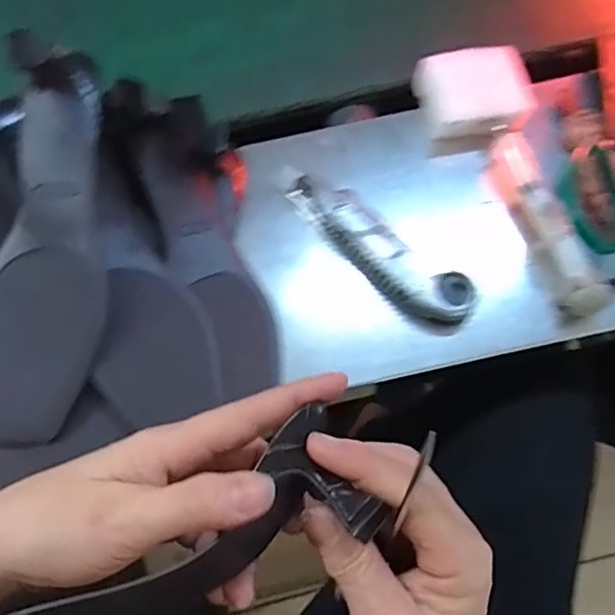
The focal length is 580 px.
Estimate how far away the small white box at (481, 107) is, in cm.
41.8
